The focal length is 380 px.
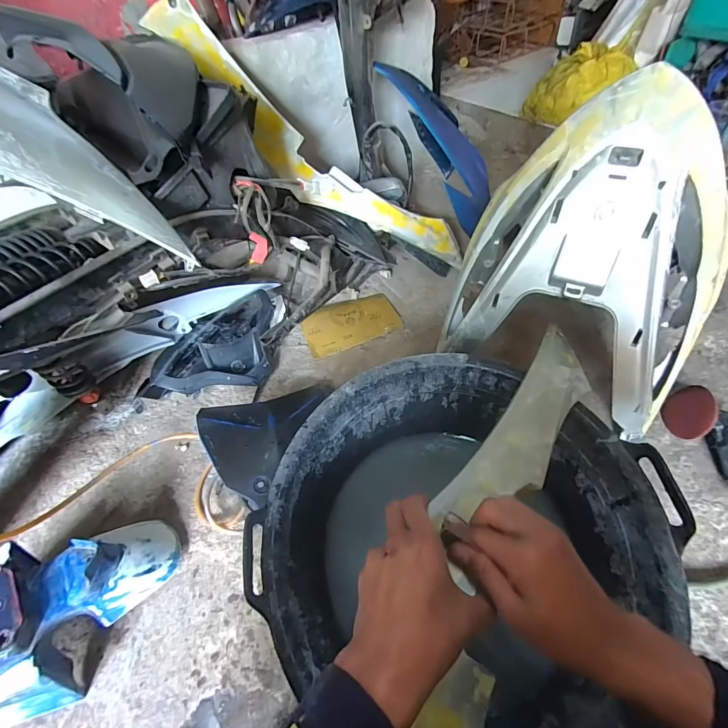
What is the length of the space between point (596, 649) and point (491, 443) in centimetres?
18.7

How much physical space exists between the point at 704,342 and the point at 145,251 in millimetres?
1050

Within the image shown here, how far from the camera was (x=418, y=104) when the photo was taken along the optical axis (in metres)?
0.809

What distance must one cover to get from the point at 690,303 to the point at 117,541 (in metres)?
0.918

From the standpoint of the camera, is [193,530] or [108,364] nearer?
[193,530]

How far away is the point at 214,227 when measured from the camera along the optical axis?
579 millimetres

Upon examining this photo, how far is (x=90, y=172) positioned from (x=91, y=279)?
0.129 m

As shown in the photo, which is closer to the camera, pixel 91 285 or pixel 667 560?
pixel 667 560

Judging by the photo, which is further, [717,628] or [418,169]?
[418,169]

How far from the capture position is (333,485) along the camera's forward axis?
59.4 centimetres

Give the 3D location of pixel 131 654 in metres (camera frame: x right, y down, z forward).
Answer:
(-0.340, 0.425, 0.568)

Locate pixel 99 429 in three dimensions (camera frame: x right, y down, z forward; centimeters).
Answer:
(-55.1, 13.7, 80.1)

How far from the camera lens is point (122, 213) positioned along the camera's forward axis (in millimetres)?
464

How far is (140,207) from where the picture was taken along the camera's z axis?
18.68 inches

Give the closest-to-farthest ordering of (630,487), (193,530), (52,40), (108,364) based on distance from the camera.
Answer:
(630,487)
(52,40)
(193,530)
(108,364)

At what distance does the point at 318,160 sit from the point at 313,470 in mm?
871

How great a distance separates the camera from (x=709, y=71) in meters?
1.023

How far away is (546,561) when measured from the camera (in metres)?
0.270

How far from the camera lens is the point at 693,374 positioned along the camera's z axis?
746 mm

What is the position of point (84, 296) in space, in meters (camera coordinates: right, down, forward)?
(-0.355, -0.086, 0.485)

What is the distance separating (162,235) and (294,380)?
0.421m

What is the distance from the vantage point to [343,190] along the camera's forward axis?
851 mm

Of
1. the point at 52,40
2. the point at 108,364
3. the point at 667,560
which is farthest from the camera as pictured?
the point at 108,364
